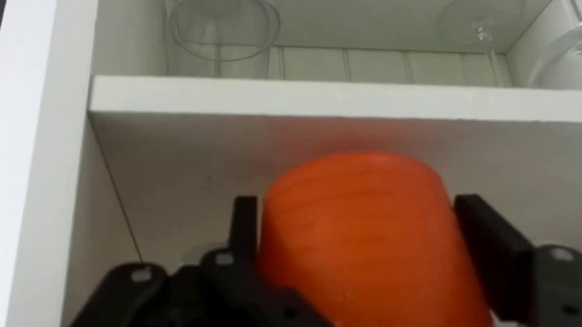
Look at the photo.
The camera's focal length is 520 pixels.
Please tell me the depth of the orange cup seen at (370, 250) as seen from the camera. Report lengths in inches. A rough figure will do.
5 inches
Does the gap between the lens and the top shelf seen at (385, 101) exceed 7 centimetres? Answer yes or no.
yes
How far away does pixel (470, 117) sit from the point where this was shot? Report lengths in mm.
158 millimetres
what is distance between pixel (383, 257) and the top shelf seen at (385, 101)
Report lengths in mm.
49 millimetres
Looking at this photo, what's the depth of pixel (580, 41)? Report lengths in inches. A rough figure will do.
14 inches
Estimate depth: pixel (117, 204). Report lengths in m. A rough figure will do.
0.19 metres
